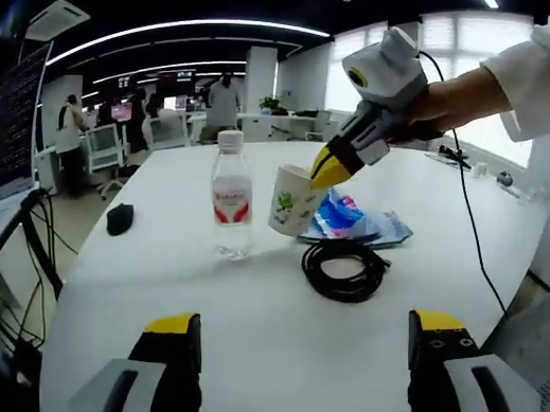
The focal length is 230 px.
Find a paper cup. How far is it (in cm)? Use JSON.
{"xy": [295, 203], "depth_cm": 28.0}
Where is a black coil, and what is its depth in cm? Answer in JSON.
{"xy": [350, 290], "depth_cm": 27.1}
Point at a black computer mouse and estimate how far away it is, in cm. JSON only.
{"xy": [119, 217], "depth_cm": 32.0}
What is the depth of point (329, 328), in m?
0.224
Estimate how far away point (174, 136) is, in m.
2.022
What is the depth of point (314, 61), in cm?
471.0
